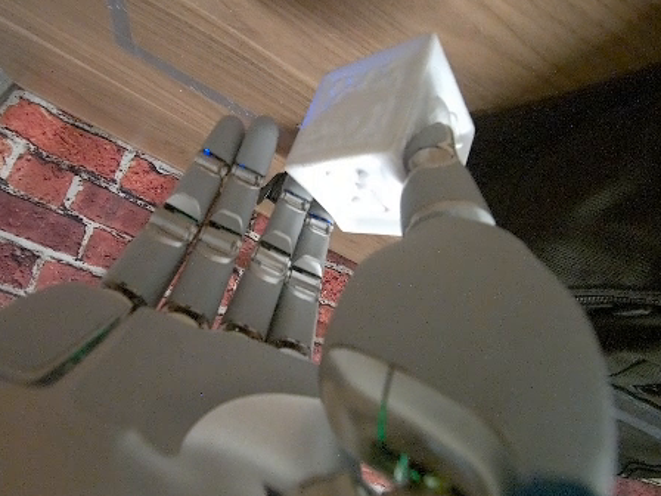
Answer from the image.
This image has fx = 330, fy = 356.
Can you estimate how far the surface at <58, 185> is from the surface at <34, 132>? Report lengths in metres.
I'd say 0.083 m.

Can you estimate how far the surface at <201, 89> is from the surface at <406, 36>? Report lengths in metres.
I'd say 0.212 m.

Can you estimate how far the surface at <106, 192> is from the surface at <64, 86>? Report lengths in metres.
I'd say 0.158 m.

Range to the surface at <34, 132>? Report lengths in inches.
Depth: 17.9 in.

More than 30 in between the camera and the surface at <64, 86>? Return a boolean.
False

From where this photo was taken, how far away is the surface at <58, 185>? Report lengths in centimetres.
It's 47.0 cm away.

